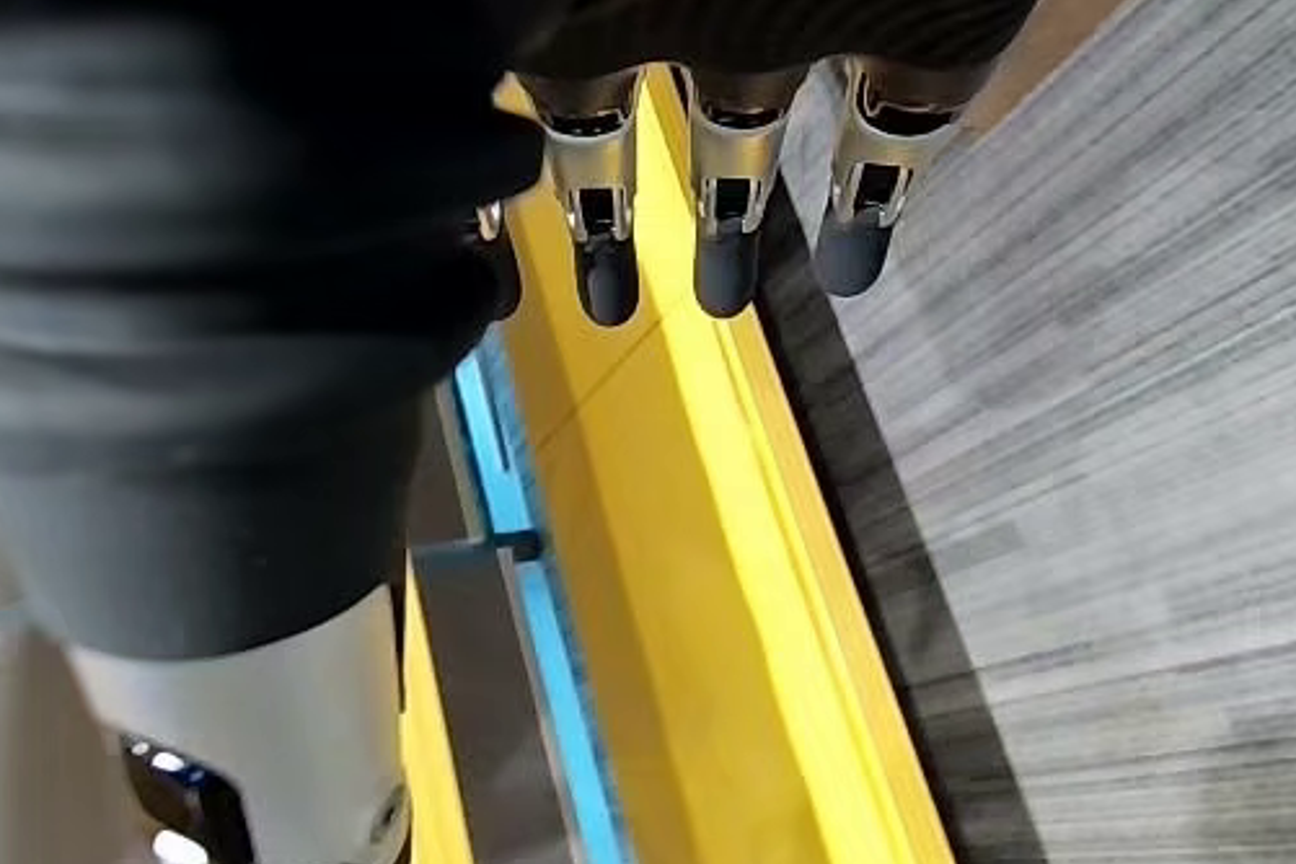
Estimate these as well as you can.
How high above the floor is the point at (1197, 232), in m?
0.000 metres

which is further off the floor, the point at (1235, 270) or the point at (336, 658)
the point at (336, 658)

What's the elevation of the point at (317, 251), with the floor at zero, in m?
0.627 metres

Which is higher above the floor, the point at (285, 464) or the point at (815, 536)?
the point at (285, 464)

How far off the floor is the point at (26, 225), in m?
0.642 metres

